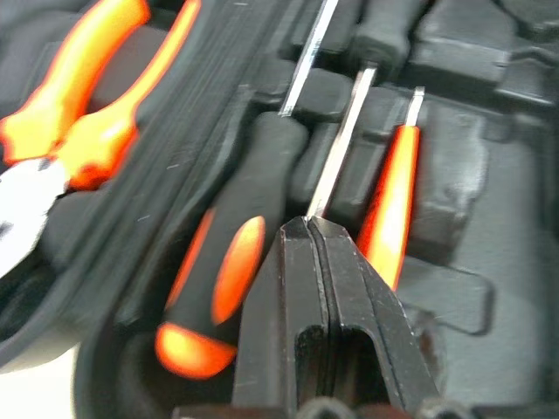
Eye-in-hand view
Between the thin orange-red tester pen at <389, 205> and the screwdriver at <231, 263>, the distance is five centimetres.
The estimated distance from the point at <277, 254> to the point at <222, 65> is seven centimetres.
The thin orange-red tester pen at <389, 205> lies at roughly ten centimetres from the camera.
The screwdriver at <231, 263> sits nine centimetres from the camera.
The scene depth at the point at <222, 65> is twelve centimetres.
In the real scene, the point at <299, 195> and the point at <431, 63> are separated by eight centimetres, point to point.
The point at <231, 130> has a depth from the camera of eleven centimetres.
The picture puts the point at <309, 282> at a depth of seven centimetres.
